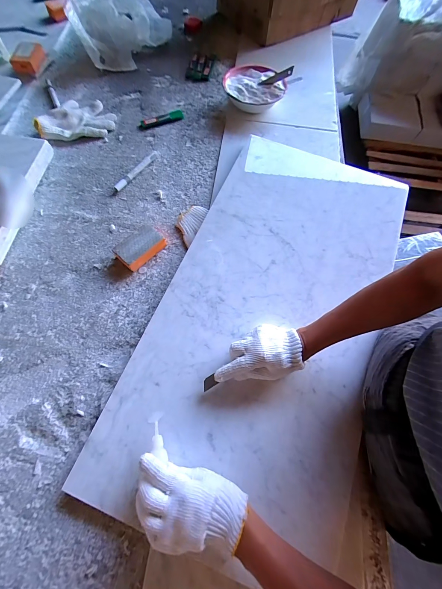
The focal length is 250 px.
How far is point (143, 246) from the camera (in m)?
0.507
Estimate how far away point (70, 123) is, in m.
0.647
